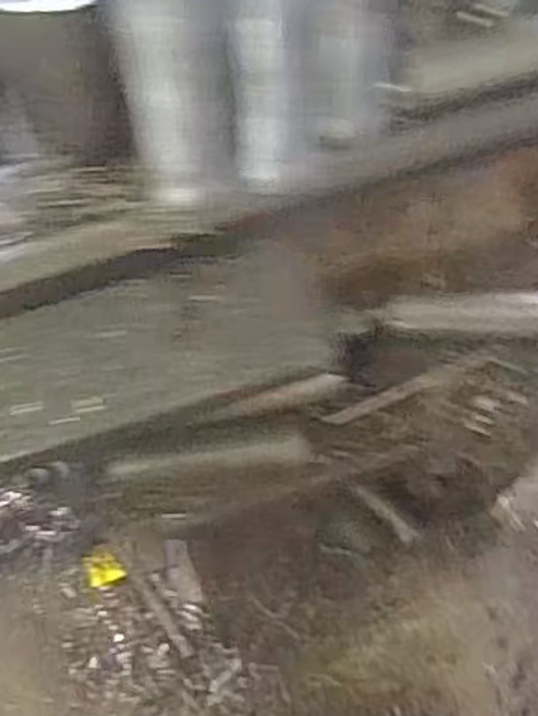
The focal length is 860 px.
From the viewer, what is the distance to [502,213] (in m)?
0.803

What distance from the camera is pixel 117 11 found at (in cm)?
42.1

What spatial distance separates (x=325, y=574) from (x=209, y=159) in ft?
2.844

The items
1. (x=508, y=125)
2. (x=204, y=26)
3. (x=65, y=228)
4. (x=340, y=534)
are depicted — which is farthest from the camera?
(x=340, y=534)

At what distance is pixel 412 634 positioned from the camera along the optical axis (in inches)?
51.03

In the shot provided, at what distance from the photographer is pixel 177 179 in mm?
534

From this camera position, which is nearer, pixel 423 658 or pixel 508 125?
pixel 508 125

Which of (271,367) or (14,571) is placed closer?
(271,367)

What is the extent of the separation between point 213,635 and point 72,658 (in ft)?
0.693

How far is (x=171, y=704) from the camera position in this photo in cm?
124.5

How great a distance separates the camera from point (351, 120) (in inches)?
22.55

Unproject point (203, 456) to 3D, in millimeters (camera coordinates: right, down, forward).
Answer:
(-62, 90, 806)

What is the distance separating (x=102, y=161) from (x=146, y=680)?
92.2 centimetres

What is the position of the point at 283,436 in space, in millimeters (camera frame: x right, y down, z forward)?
(13, 70, 788)

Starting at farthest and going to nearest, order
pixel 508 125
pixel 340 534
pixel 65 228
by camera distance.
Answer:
pixel 340 534 > pixel 508 125 > pixel 65 228

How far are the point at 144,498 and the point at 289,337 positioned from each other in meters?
0.257

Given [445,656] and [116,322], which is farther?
[445,656]

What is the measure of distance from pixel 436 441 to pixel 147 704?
67.3 centimetres

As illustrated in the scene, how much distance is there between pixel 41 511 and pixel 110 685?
0.269 metres

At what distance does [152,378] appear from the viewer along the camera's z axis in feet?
2.017

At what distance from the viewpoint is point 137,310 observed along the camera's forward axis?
607 millimetres

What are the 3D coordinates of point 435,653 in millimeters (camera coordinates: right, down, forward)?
(234, 419, 1293)

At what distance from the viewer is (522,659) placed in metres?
1.300
